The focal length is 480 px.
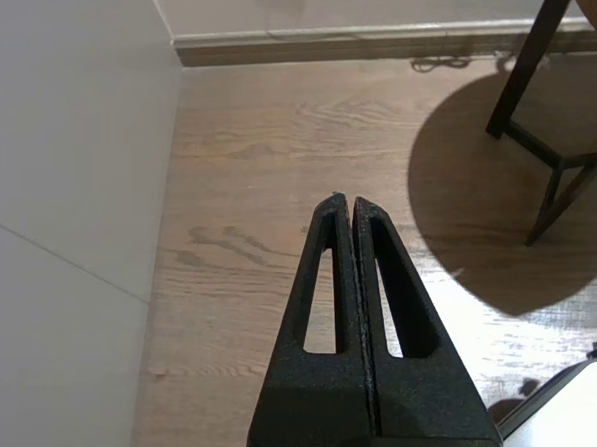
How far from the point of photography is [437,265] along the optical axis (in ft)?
2.602

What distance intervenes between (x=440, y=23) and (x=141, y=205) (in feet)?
2.103

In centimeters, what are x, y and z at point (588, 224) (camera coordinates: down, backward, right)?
(0.1, -78.2, 48.9)

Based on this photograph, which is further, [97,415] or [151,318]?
[151,318]

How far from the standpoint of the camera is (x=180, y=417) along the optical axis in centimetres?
80.9

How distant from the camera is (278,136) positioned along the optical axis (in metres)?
0.919

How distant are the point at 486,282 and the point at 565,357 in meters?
0.160

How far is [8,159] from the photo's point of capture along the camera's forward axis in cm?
49.4

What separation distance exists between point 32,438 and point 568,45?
3.516 ft

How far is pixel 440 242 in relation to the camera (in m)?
0.806

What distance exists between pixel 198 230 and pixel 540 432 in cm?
61.5

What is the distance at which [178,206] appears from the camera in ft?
2.924

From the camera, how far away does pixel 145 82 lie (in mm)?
822

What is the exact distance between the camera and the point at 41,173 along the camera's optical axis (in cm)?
54.7

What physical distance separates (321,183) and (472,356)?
0.388 metres

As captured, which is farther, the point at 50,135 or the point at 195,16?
the point at 195,16

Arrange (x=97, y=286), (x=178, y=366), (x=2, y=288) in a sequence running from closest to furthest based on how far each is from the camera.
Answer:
1. (x=2, y=288)
2. (x=97, y=286)
3. (x=178, y=366)

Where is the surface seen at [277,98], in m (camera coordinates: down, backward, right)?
(-0.249, -0.951, -0.041)

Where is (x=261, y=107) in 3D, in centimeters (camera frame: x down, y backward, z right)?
(-23.1, -94.7, -7.1)

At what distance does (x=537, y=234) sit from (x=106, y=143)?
2.211 feet

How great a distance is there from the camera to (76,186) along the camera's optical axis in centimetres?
61.7

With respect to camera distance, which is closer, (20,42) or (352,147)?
(20,42)

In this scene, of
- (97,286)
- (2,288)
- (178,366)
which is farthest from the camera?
(178,366)
